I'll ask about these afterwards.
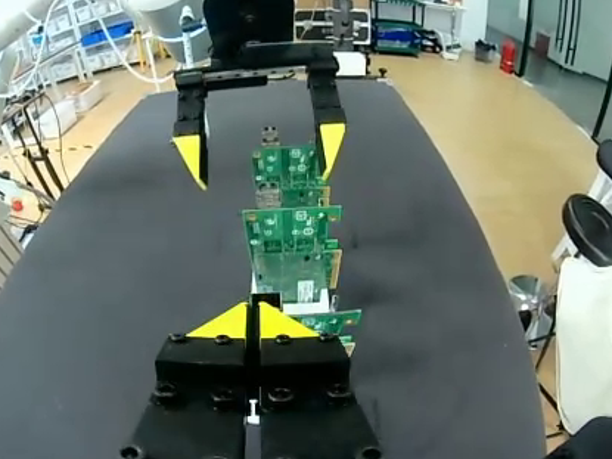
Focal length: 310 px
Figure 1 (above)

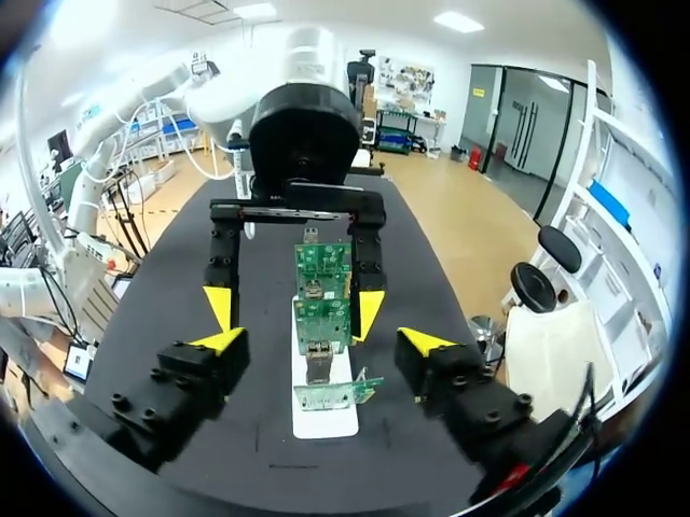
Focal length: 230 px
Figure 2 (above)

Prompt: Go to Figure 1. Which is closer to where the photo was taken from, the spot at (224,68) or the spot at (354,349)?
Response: the spot at (224,68)

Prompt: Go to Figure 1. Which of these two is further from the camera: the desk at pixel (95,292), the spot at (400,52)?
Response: the spot at (400,52)

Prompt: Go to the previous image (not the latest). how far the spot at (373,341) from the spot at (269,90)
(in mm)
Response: approx. 616 millimetres

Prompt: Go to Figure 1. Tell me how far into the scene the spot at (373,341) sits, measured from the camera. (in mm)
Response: approx. 287 millimetres

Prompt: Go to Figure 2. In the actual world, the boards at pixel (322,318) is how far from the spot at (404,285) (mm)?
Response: approx. 236 millimetres

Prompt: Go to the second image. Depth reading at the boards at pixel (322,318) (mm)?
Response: approx. 217 millimetres

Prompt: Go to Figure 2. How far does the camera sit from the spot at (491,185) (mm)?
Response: approx. 3085 millimetres

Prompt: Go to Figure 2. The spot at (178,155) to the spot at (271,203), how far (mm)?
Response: approx. 4899 millimetres

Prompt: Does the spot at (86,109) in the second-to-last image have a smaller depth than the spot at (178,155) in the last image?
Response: yep

